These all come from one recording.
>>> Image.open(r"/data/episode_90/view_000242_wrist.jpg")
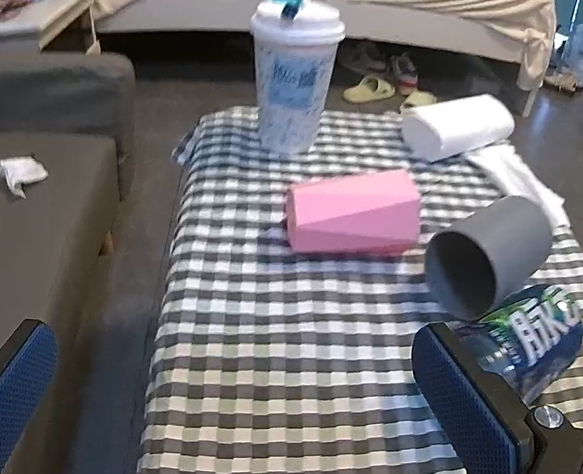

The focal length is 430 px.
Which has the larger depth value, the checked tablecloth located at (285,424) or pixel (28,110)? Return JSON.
{"result": "pixel (28,110)"}

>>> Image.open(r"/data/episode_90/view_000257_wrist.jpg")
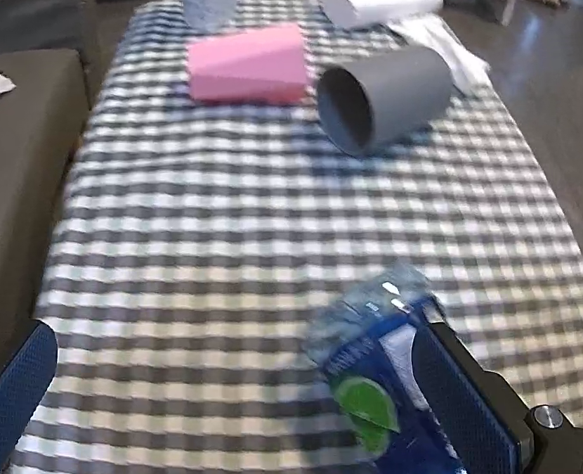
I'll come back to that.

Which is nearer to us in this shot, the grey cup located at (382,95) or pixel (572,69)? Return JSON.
{"result": "grey cup located at (382,95)"}

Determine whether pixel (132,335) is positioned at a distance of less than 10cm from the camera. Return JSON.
{"result": false}

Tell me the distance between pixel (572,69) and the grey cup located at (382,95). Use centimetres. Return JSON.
{"result_cm": 177.6}

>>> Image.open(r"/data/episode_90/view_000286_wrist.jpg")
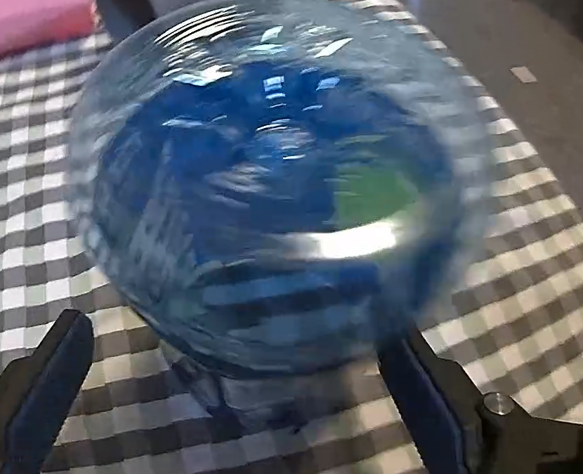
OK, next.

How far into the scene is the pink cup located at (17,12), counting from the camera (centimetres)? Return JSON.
{"result_cm": 19.7}

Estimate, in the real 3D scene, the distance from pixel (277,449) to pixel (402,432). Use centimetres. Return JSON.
{"result_cm": 4.3}

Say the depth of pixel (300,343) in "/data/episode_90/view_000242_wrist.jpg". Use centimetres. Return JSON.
{"result_cm": 28.2}

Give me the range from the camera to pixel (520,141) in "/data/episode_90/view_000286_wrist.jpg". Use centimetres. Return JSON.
{"result_cm": 21.5}

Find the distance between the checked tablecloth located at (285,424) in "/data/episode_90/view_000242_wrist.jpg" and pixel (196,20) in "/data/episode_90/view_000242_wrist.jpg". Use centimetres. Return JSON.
{"result_cm": 145.1}

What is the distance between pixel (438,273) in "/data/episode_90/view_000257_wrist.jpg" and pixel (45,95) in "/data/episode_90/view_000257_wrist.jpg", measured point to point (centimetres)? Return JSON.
{"result_cm": 71.5}

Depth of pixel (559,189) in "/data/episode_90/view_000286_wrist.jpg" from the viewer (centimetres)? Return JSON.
{"result_cm": 19.9}

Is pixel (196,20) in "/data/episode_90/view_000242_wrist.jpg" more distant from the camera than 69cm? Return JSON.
{"result": true}

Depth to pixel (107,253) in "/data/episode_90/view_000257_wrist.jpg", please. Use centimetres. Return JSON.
{"result_cm": 26.1}

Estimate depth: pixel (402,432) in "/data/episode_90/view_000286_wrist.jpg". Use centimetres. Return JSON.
{"result_cm": 13.5}

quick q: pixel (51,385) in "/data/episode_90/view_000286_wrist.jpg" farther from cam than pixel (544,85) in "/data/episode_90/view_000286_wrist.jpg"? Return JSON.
{"result": false}

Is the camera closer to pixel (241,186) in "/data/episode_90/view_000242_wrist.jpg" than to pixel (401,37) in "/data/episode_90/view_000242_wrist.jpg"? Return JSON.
{"result": true}

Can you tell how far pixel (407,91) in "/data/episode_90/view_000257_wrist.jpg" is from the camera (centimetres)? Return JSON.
{"result_cm": 29.7}

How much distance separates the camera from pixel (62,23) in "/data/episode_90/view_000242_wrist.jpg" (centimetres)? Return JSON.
{"result_cm": 96.7}

